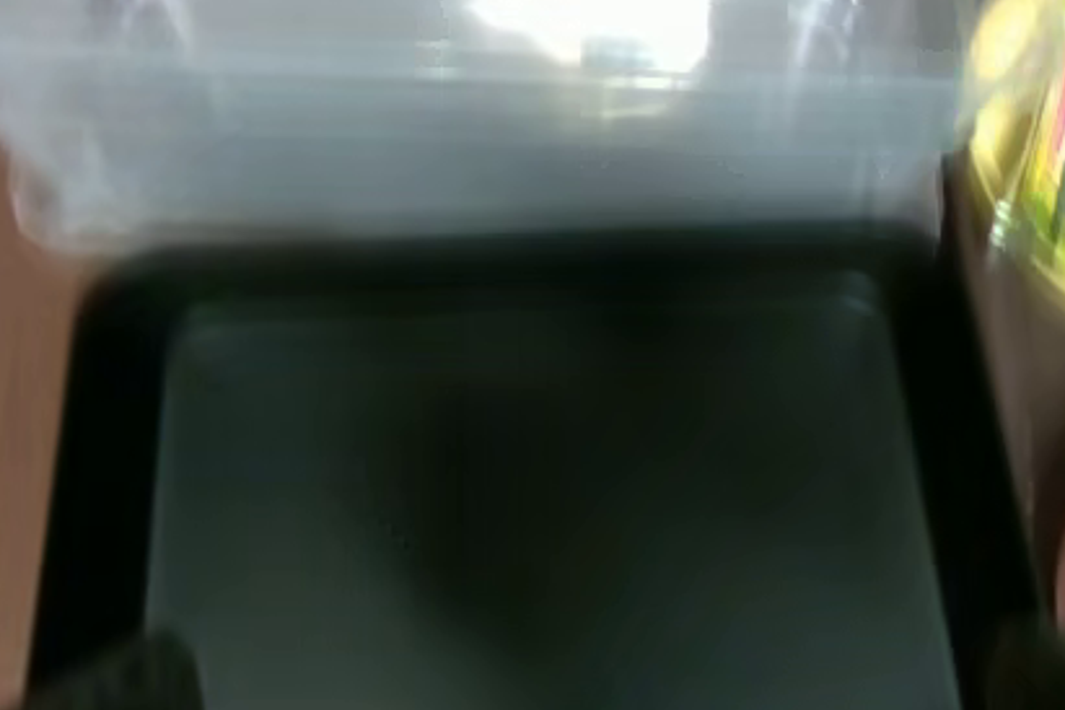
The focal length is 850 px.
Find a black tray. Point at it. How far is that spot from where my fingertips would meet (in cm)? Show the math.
Where the fingertips would meet: pixel (578, 668), depth ≈ 9.5 cm
Black tray: pixel (548, 501), depth ≈ 27.2 cm
Ahead = object depth − fingertip depth = 27.2 − 9.5 = 17.7 cm
Right of the fingertips ≈ -1.1 cm
Down from the fingertips ≈ 0.8 cm
Straight-line distance = √(ahead² + right² + down²) = √(17.7² + (-1.1)² + 0.8²) = 17.8 cm
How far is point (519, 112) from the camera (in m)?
0.231
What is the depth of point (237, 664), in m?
0.251
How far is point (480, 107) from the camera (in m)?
0.227
